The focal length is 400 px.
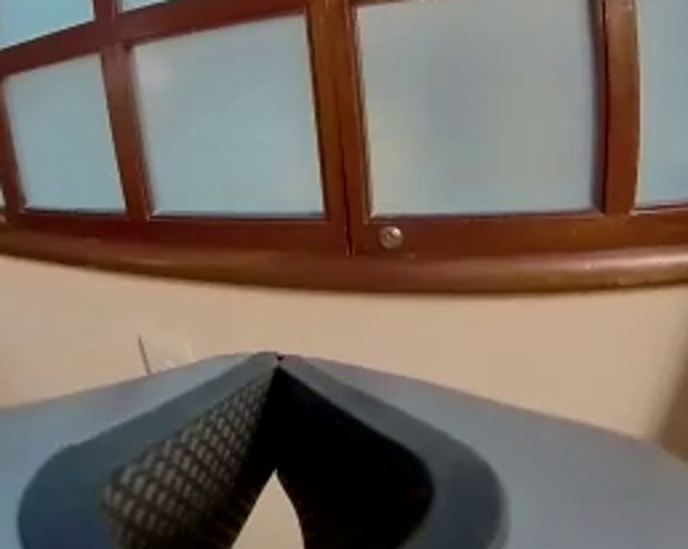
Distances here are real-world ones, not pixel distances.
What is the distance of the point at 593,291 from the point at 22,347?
979 mm

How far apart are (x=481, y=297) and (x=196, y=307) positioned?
1.161ft

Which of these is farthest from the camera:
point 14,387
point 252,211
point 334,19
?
point 14,387

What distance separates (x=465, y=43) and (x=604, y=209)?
0.722 ft

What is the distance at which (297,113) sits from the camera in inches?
15.39

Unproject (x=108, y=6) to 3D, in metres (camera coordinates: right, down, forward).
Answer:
(-0.293, -0.317, 0.363)

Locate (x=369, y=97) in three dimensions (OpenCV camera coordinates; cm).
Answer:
(2.9, -17.3, 37.1)

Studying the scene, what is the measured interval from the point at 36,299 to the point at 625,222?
88.0cm

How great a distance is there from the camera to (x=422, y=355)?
0.493 meters

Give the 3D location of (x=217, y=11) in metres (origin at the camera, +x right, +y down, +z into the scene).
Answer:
(-0.133, -0.275, 0.348)

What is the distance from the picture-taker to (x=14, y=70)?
0.432 meters

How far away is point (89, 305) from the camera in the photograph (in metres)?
0.585

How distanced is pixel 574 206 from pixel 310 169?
0.914ft

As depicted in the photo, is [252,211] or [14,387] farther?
[14,387]

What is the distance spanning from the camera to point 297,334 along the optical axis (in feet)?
1.681

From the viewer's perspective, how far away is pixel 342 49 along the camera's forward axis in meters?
0.348

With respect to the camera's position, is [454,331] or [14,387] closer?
[454,331]

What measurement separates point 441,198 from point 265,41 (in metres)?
0.249

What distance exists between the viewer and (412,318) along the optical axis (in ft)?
1.543

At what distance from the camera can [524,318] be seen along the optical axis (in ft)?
1.461

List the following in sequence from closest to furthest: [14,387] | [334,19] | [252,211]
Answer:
[334,19] < [252,211] < [14,387]

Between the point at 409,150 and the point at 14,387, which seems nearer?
the point at 409,150

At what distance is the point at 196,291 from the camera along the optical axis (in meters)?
0.516
